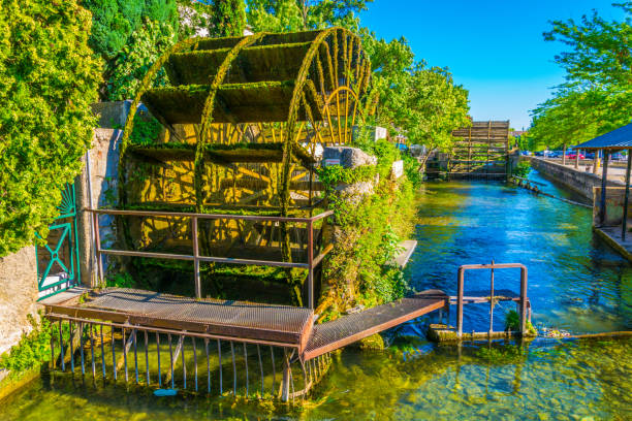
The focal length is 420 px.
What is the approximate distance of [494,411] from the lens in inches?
162

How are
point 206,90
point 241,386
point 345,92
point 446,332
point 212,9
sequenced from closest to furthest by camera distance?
1. point 241,386
2. point 446,332
3. point 206,90
4. point 345,92
5. point 212,9

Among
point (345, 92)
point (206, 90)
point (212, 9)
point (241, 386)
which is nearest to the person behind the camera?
point (241, 386)

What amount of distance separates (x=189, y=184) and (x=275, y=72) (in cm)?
283

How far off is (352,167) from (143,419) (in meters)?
3.55

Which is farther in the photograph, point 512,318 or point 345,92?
point 345,92

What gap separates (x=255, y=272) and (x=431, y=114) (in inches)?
722

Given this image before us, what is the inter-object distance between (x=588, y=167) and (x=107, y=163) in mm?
26219

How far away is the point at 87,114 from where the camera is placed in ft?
14.7

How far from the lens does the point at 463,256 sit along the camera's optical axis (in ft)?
31.7

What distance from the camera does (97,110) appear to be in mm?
6727

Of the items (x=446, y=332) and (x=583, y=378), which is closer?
(x=583, y=378)

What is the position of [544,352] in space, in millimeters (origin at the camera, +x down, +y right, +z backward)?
(1768, 2848, -5230)

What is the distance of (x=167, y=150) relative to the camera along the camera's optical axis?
6.23 m

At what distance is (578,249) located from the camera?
1017cm

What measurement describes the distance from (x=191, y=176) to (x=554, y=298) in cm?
707

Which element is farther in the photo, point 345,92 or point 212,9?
point 212,9

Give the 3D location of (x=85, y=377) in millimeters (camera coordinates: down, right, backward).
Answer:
(1827, -2528, -4602)

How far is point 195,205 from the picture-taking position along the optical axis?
584 centimetres

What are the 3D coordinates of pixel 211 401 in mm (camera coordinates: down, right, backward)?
(1911, -1046, -4191)

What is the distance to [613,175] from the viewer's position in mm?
19906

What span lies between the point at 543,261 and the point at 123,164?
8550 mm

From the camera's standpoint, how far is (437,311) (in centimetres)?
668
